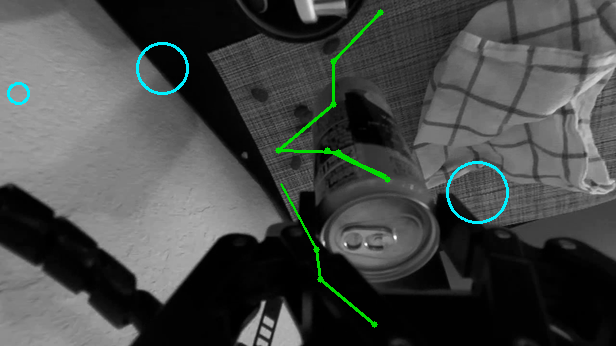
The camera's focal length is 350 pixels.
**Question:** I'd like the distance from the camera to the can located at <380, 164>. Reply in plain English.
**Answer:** 152 mm or so.

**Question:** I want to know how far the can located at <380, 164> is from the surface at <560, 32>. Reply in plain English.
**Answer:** ~215 mm

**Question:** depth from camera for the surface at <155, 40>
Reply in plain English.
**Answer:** 338 mm.

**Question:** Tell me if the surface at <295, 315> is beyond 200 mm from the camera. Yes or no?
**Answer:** No

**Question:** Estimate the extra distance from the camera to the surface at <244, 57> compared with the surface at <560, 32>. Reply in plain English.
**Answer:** Around 81 mm deeper.

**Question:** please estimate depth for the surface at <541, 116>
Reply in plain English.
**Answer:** 275 mm.

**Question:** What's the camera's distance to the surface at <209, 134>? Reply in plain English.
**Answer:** Approximately 392 mm.

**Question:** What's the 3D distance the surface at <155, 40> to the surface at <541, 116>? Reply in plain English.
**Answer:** About 344 mm apart.

